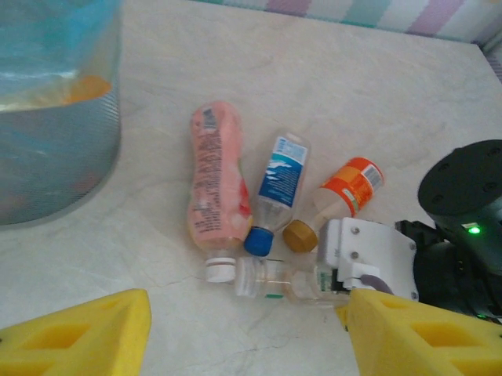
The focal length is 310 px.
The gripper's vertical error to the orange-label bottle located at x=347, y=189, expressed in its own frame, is 9.0 cm down.
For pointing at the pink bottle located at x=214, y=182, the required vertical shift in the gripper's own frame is down.
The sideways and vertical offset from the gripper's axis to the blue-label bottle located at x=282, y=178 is 4.1 cm to the right and 7.3 cm down.
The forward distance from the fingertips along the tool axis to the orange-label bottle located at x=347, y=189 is 26.3 cm.
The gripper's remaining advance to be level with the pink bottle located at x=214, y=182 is 22.4 cm.
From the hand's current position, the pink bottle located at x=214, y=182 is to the left.
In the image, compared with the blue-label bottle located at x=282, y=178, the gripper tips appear lower.
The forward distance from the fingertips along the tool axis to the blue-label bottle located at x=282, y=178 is 25.6 cm.
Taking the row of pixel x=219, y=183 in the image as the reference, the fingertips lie below it.
